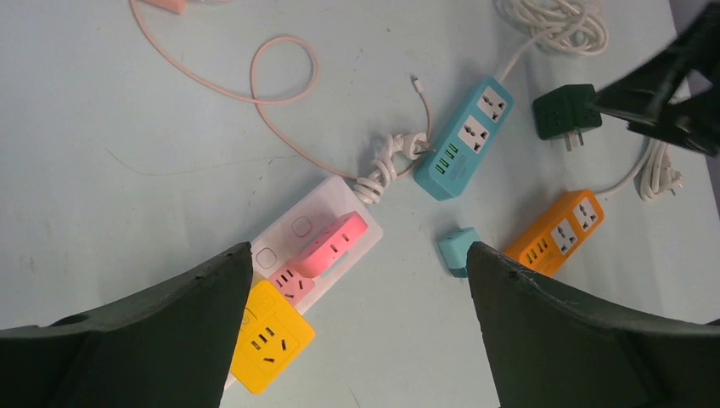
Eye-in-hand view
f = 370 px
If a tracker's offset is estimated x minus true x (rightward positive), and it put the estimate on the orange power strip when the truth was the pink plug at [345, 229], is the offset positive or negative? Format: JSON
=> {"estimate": "positive"}
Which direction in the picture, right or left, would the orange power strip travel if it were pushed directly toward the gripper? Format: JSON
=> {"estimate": "left"}
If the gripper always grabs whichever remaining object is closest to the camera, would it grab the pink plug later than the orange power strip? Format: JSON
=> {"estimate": "no"}
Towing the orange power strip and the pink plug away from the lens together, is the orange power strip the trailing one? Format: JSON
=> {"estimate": "no"}
